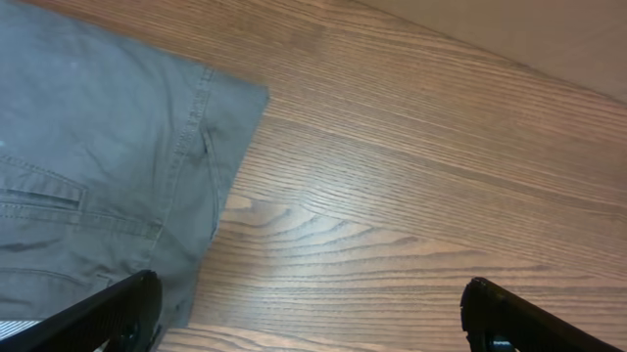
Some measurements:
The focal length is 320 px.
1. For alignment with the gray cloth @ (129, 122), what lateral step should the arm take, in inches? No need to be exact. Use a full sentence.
The lateral offset of the gray cloth @ (129, 122) from the gripper fingertips is 6 inches to the left.
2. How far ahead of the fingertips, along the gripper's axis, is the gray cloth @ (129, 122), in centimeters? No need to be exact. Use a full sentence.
The forward offset of the gray cloth @ (129, 122) from the gripper's fingertips along the approach axis is 18 centimeters.
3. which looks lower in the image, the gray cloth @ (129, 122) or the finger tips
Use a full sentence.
In the image, the finger tips appear lower than the gray cloth @ (129, 122).
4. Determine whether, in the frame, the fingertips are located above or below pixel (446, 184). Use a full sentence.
In the frame, the fingertips are below pixel (446, 184).
